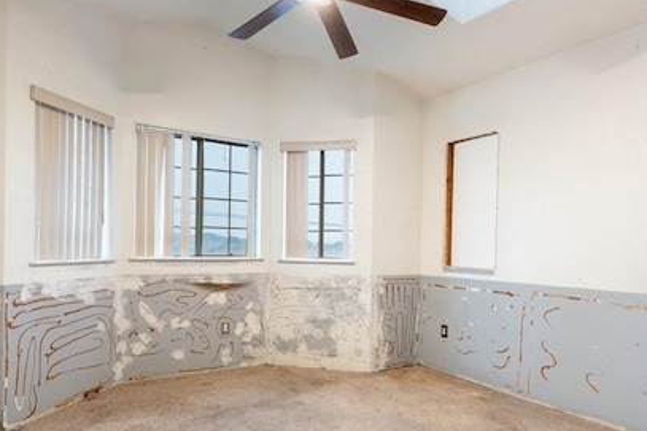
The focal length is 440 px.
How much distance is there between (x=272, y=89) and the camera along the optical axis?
4.66 m

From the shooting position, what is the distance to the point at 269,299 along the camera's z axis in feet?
14.8

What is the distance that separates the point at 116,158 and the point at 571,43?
374 cm

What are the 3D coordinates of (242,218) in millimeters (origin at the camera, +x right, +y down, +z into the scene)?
(-814, 45, 4564)

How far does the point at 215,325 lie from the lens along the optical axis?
4255 millimetres

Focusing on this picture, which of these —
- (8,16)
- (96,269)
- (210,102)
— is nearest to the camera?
(8,16)

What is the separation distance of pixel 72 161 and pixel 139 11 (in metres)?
1.38

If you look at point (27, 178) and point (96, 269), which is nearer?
point (27, 178)

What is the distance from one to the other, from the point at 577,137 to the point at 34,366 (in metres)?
4.22

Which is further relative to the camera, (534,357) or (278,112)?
(278,112)

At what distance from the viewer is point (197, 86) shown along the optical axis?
170 inches

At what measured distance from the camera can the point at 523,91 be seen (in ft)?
12.1

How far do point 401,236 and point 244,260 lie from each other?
1.60 meters

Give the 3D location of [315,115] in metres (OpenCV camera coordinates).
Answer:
(-0.07, -0.99, 4.52)

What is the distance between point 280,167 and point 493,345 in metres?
2.67

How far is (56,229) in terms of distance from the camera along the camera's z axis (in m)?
3.37

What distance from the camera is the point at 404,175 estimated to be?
452cm

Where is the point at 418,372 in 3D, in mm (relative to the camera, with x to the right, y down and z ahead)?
(940, 1545, 4182)

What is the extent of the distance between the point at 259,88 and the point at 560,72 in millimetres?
2745

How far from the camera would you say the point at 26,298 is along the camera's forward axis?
3.03 meters

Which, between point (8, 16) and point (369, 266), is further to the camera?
point (369, 266)

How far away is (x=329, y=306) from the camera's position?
4.33 meters

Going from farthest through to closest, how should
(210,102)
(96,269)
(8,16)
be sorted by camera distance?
(210,102) > (96,269) > (8,16)
